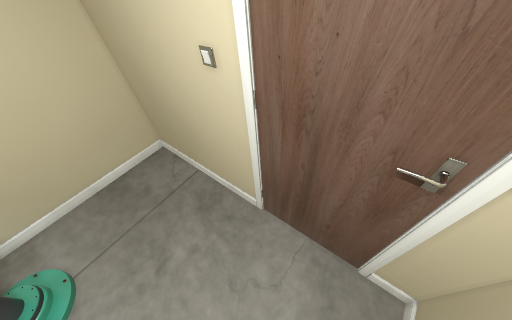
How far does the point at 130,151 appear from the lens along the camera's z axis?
79.29 inches

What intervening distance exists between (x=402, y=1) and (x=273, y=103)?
489mm

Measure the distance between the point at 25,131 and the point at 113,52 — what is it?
82.6 cm

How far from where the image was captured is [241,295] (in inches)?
49.76

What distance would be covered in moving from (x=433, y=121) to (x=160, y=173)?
210.7 cm

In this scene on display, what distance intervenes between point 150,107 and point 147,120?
311 mm

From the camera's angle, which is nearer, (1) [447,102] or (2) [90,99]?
(1) [447,102]

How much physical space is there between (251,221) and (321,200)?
0.721 metres

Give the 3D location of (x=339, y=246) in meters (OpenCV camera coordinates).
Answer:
(0.549, 0.568, 1.271)

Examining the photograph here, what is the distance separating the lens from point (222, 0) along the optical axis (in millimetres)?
673

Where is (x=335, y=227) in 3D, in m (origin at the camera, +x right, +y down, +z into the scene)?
(0.475, 0.403, 1.155)

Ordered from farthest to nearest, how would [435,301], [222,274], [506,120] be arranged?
[222,274], [435,301], [506,120]

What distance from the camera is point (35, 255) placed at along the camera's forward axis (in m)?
1.526

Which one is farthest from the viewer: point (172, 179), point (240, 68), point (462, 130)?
point (172, 179)

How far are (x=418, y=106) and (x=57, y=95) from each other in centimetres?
210.5

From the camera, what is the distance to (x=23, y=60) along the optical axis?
121.9cm

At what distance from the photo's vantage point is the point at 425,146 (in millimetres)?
575

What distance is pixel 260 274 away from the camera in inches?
52.64

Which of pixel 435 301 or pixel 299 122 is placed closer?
pixel 299 122

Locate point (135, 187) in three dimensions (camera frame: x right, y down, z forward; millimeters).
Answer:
(-1189, 271, 1910)

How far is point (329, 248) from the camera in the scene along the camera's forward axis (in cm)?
137.7

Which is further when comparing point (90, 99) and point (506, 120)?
point (90, 99)

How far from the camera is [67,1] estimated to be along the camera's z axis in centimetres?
126.3
